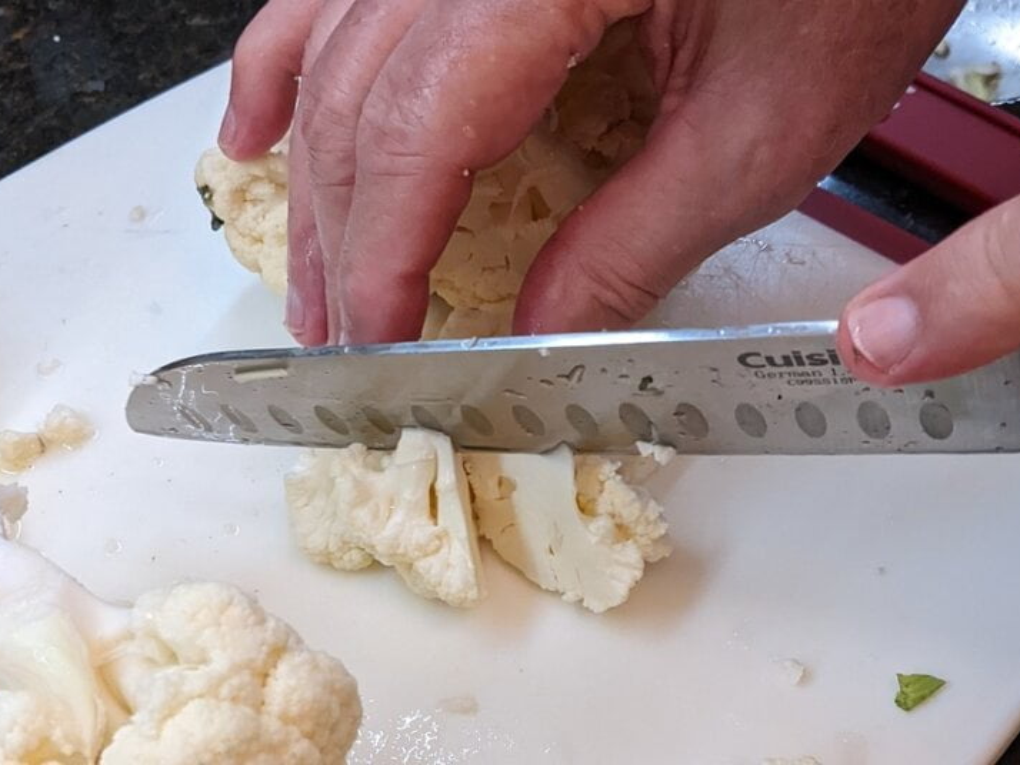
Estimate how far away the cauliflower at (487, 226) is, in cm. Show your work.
Opposite edges: (211, 227), (653, 96)
Actual size ≈ 8.9 cm
Size in pixels = sqrt((653 - 211)^2 + (227 - 96)^2) = 461 px
Focal length ≈ 1300 px
Distance from the camera = focal length * actual size / size in pixels = 1300 * 8.9 / 461 = 25.1 cm
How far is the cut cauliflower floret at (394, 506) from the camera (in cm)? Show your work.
Opposite edges: (289, 517), (475, 517)
Actual size ≈ 3.4 cm
Size in pixels = 475 - 289 = 186 px
Distance from the camera = focal length * actual size / size in pixels = 1300 * 3.4 / 186 = 23.8 cm
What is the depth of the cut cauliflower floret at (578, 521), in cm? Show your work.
Opposite edges: (478, 530), (668, 530)
Actual size ≈ 3.5 cm
Size in pixels = 668 - 478 = 190 px
Distance from the camera = focal length * actual size / size in pixels = 1300 * 3.5 / 190 = 23.9 cm
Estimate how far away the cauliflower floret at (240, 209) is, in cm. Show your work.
Opposite edges: (277, 144), (283, 293)
Actual size ≈ 3.2 cm
Size in pixels = sqrt((283 - 277)^2 + (293 - 144)^2) = 149 px
Distance from the camera = focal length * actual size / size in pixels = 1300 * 3.2 / 149 = 27.9 cm
